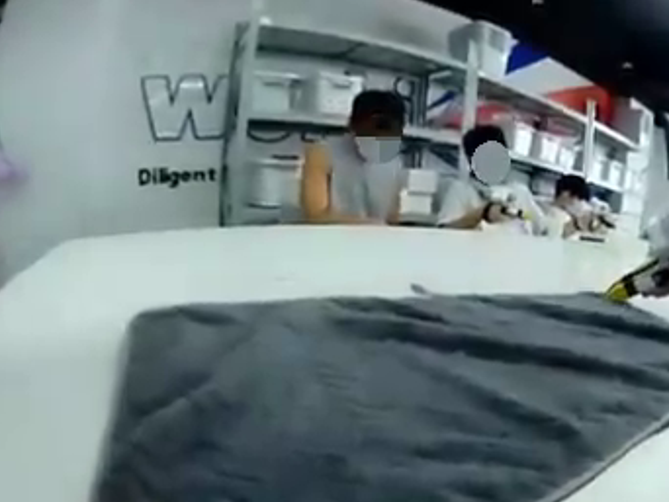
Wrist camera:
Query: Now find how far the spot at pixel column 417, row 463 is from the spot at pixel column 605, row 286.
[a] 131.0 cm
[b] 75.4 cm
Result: b
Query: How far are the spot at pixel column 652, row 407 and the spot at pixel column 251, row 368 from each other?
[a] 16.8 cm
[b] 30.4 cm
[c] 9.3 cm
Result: b
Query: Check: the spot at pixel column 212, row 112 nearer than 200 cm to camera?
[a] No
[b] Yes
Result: a
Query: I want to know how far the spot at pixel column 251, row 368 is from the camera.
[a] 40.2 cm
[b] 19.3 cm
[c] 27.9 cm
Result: c
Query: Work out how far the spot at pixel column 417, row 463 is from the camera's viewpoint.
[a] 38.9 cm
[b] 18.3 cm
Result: b
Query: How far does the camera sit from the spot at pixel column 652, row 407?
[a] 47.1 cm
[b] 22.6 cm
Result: b
